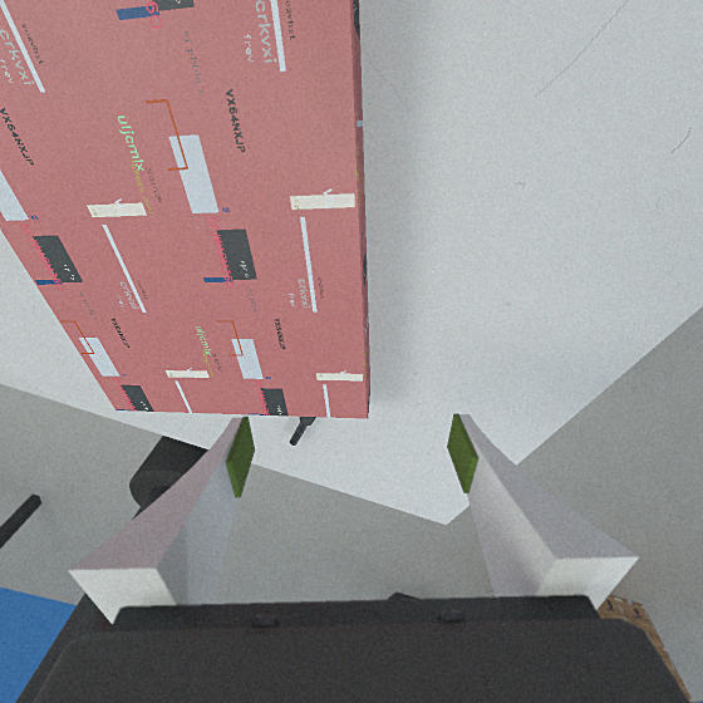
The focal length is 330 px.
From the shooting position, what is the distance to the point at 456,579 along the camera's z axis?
6.811ft

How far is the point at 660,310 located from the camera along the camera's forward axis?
0.570ft

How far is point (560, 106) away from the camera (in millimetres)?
131

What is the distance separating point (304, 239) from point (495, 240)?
0.09m

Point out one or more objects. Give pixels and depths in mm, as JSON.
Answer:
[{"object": "plug", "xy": [301, 428], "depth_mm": 242}, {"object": "box", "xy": [193, 197], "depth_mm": 135}]

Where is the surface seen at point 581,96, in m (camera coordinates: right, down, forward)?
(0.090, -0.100, 0.128)

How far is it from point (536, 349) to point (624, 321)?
45mm

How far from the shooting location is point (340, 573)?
2.19m

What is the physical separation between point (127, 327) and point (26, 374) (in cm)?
14.9

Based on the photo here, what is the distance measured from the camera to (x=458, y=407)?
0.23 m

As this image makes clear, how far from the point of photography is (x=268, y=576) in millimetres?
2342

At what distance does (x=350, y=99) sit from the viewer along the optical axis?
0.11m

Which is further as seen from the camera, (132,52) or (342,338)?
(342,338)

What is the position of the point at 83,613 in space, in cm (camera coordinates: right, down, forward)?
(-16.9, 16.5, 20.8)

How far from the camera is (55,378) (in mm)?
249

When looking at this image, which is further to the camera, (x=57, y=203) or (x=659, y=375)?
(x=659, y=375)

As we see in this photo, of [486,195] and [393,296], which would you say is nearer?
[486,195]

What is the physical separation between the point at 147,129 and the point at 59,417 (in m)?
1.95
